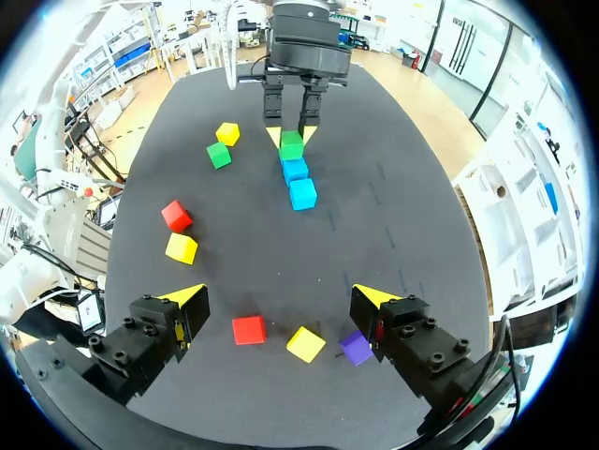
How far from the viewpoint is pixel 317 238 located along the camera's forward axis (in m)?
0.259

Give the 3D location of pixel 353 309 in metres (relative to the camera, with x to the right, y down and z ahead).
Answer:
(0.039, 0.053, 0.102)

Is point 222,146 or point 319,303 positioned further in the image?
point 222,146

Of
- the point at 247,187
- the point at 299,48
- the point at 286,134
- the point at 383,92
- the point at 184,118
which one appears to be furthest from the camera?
the point at 383,92

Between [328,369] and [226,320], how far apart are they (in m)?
0.139

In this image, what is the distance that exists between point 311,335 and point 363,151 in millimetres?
310

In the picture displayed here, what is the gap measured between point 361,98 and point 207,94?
1.362ft

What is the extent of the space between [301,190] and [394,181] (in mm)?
174

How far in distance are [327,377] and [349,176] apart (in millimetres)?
293

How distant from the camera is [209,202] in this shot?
0.284m

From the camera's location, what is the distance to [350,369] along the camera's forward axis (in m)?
0.182

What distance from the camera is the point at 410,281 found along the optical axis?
0.749 feet

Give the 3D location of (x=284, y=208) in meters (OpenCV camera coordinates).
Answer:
(-0.003, -0.014, 0.278)

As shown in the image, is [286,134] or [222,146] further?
[222,146]

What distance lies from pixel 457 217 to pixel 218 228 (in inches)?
16.40

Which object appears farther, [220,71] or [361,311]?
[220,71]

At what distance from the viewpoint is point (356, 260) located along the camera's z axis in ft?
0.803

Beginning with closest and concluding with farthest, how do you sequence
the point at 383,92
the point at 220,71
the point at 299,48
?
the point at 299,48 → the point at 383,92 → the point at 220,71

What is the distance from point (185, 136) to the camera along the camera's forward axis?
0.355 m

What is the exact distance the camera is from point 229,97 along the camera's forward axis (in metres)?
0.417

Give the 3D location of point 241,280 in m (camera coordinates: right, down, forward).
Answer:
(-0.056, 0.077, 0.234)

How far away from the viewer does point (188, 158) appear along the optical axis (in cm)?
32.5

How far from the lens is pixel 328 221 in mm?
270
